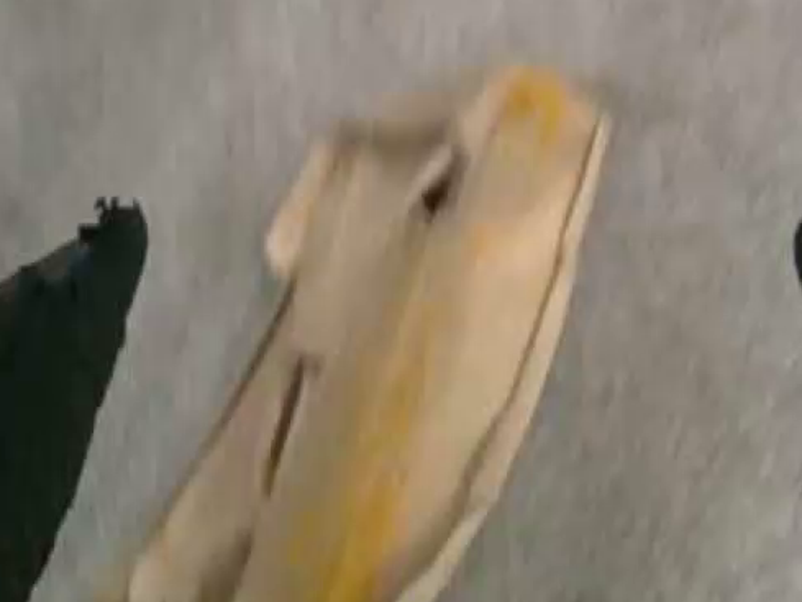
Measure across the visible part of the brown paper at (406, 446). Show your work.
Actual span ~ 7.3 cm
Edges: (248, 374), (499, 489)
Span in pixels = sqrt((499 - 248)**2 + (489 - 374)**2) = 276 px
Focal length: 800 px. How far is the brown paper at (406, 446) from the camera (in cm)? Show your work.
Depth = focal length * actual span / span in pixels = 800 * 7.3 / 276 = 21.2 cm
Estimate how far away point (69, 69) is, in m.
0.247
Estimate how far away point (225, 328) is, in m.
0.236
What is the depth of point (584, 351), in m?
0.248
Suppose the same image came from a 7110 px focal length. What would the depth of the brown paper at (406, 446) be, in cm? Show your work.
Depth = focal length * actual span / span in pixels = 7110 * 7.3 / 276 = 188.1 cm
